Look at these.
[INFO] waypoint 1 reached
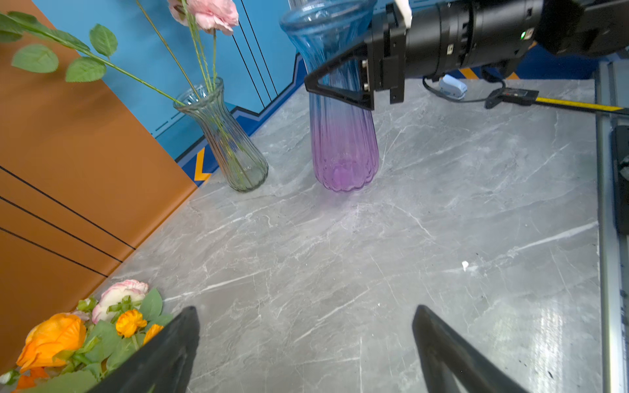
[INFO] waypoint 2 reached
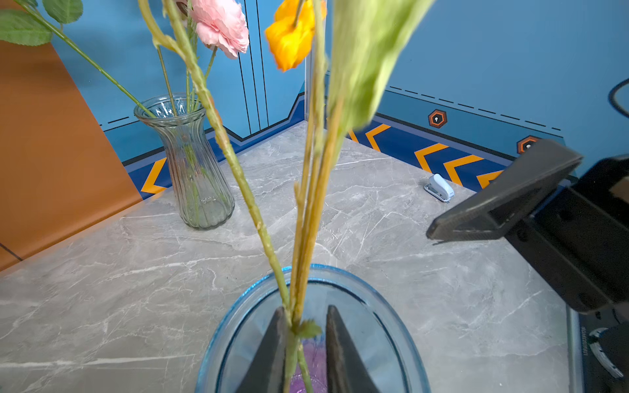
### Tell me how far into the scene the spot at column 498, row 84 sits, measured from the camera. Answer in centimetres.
Approx. 47.5 cm

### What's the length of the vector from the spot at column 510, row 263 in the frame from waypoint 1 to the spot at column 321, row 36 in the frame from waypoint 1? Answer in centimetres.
Approx. 34.8 cm

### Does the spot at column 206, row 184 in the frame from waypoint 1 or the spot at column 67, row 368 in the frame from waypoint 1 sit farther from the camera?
The spot at column 206, row 184 in the frame from waypoint 1

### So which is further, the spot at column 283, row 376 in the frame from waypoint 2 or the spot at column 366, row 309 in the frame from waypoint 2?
The spot at column 366, row 309 in the frame from waypoint 2

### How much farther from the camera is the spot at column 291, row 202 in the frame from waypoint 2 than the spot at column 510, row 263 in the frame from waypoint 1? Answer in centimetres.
20.8 cm

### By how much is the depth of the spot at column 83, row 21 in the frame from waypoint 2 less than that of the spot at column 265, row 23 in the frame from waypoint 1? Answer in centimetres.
33.0 cm

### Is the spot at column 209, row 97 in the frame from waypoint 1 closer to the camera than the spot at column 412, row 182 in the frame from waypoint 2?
Yes

